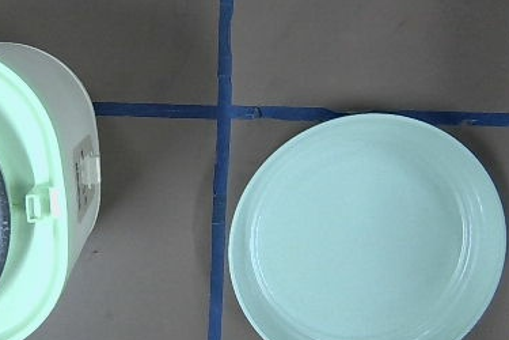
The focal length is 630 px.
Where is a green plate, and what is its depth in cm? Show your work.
Pixel: (368, 242)
Edge pixels: (230, 246), (505, 246)
Size in pixels = 505 - 230 = 275 px
Actual size ≈ 20.6 cm
Distance = focal length × actual size / size in pixels = 630 × 20.6 / 275 = 47.2 cm
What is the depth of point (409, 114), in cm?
46.3
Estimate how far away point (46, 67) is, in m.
0.38
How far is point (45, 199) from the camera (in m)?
0.29
